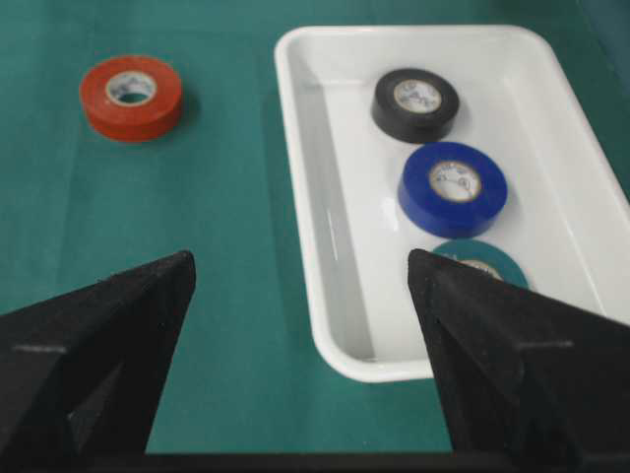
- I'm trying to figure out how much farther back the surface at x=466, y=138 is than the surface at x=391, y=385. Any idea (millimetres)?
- 118 mm.
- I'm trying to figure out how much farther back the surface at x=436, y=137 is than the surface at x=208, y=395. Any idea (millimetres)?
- 122 mm.
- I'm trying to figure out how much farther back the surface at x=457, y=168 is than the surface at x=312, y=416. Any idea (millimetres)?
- 94 mm.
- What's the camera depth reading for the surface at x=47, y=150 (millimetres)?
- 449 mm.
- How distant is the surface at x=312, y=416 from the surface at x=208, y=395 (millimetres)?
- 60 mm.
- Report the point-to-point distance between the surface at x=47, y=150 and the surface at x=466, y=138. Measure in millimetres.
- 309 mm.
